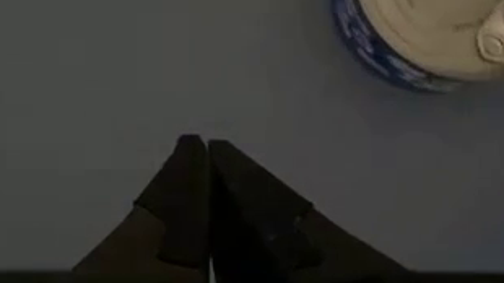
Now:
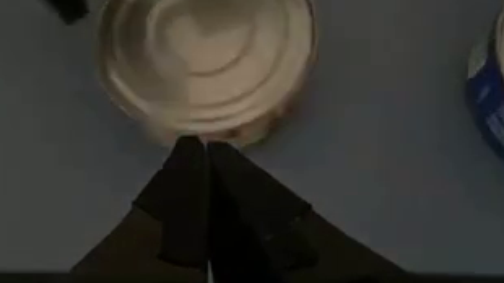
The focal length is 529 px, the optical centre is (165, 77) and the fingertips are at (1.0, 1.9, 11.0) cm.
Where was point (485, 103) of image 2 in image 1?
[343, 8]
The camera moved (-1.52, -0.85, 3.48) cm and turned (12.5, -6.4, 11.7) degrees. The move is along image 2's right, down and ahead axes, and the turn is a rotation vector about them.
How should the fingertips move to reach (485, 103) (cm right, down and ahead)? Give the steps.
In image 1: (343, 8)
Lens distortion: small
With the camera's turn undone = (343, 8) rotated by (-12.5, 6.4, -11.7) degrees = (402, 81)
Shift in x = 402 - 485 = -83 px
Pixels from centre = 402 - 165 = 237 px
Depth = (focal length * move right - pixels from centre * move ahead) / shift = (529 * (-1.52) - 237 * 3.48) / (-83) = (-804.08 - 824.76) / (-83) = -1628.84 / (-83) = 19.6 cm
Right of the camera = (x - centre x) * depth / focal length = (485 - 165) * 19.6 / 529 = 11.9 cm
Down from the camera = (y - centre y) * depth / focal length = (103 - 77) * 19.6 / 529 = 1.0 cm
Offset = (right, down, depth) - fingertips = (11.9, 1.0, 19.6) - (1.0, 1.9, 11.0) = (10.9, -0.9, 8.6) cm
Is that point where the fingertips would close? no
